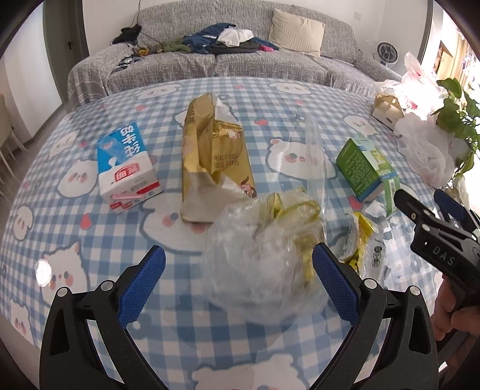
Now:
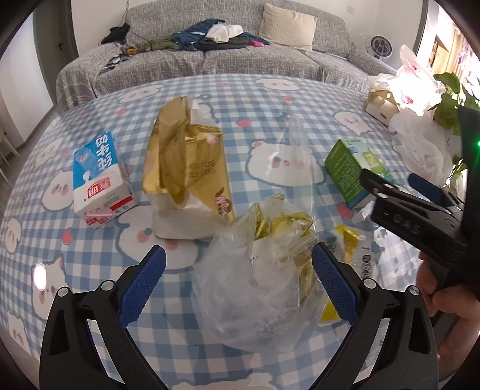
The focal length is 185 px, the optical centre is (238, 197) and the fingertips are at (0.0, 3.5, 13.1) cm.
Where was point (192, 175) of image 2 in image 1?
[217, 166]
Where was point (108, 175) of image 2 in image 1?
[136, 160]
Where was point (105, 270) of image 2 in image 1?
[127, 254]
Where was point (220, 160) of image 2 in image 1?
[243, 153]
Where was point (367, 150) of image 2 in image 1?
[374, 148]
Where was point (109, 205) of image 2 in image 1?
[136, 190]
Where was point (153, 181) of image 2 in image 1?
[193, 163]
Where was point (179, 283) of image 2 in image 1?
[203, 265]
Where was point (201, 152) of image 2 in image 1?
[225, 146]
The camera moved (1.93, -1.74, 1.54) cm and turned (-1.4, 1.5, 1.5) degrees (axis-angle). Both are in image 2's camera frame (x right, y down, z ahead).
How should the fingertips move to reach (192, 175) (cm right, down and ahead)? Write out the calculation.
In image 1: (217, 166)
Lens distortion: too large to triangulate
Depth ≈ 19.4 cm
Right of the camera = (x - centre x) * depth / focal length = (192 - 238) * 19.4 / 185 = -4.8 cm
Down from the camera = (y - centre y) * depth / focal length = (175 - 197) * 19.4 / 185 = -2.3 cm
Offset = (right, down, depth) - fingertips = (-4.8, -2.3, 19.4) - (0.0, 3.5, 13.1) = (-4.8, -5.8, 6.3) cm
Would closing now pinch that exact spot? no
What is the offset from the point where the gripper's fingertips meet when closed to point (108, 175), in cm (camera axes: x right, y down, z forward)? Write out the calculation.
In image 1: (136, 160)
Lens distortion: too large to triangulate
Depth ≈ 15.3 cm
Right of the camera ≈ -13.2 cm
Down from the camera ≈ -2.2 cm
Offset = (right, down, depth) - fingertips = (-13.2, -2.2, 15.3) - (0.0, 3.5, 13.1) = (-13.2, -5.7, 2.2) cm
Would closing now pinch that exact spot? no
